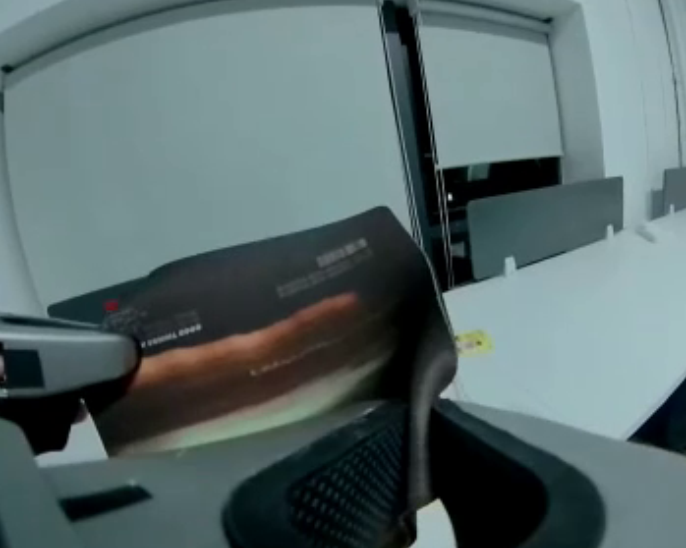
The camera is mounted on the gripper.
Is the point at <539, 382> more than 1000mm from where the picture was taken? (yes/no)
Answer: no
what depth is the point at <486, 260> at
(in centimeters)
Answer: 78.6
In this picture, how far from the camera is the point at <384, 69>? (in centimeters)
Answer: 80.5
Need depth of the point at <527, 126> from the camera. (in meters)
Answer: 0.978
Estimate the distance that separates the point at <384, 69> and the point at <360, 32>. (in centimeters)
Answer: 14.4
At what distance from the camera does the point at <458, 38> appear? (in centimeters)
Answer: 84.7
